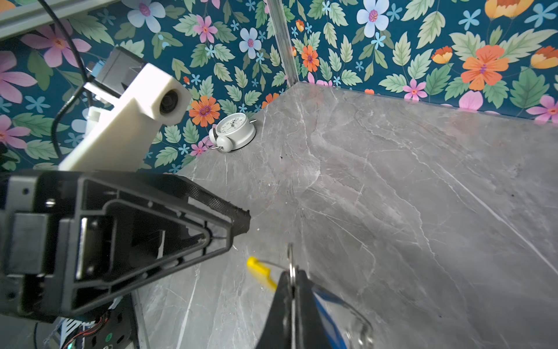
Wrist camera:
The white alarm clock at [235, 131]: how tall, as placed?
Around 5.2 cm.
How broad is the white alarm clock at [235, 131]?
Around 13.7 cm.
